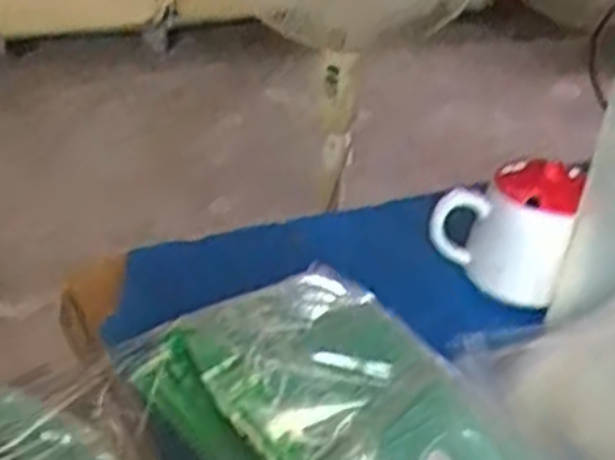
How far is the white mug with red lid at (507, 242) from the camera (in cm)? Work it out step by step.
Opposite edges: (546, 158), (500, 301)
Physical size ≈ 11.9 cm
Size in pixels = √((546 − 500)² + (301 − 158)²) = 150 px
Focal length ≈ 920 px
Distance = focal length × physical size / size in pixels = 920 × 11.9 / 150 = 73.0 cm
